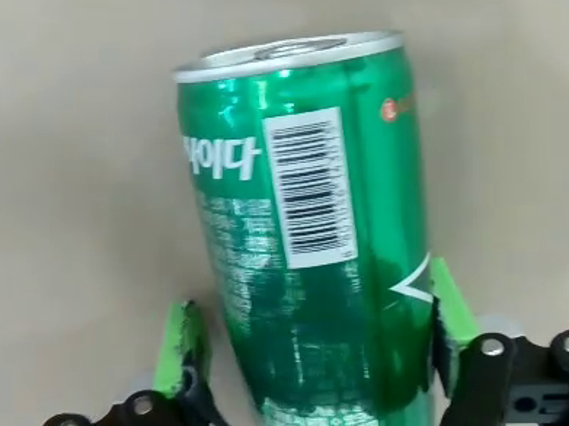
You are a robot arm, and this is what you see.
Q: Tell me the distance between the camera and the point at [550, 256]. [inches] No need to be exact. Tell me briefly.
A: 6 inches.
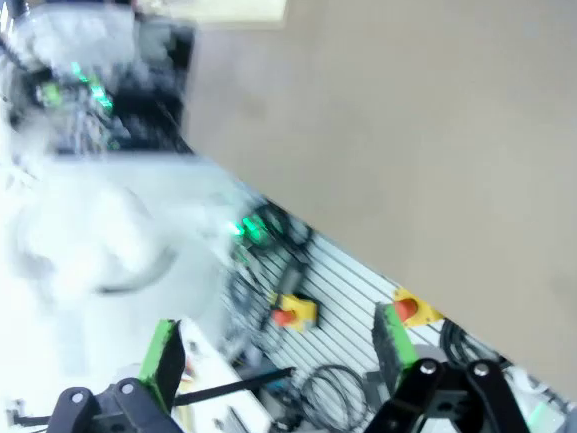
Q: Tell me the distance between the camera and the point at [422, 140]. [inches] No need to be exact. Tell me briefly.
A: 18 inches.
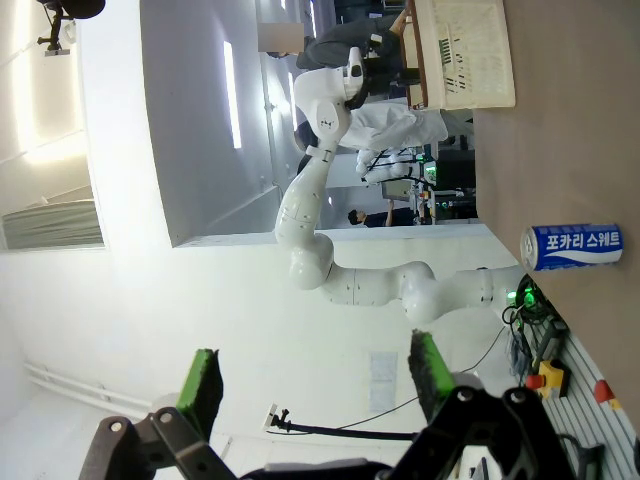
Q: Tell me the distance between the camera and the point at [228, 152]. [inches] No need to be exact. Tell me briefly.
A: 124 inches.
